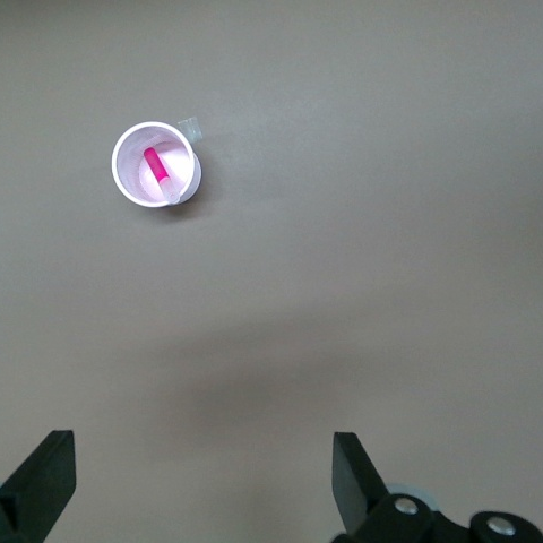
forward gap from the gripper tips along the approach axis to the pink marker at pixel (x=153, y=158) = 0.37m.
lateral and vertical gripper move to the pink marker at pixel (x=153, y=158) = Left by 0.09m, then up by 0.17m.
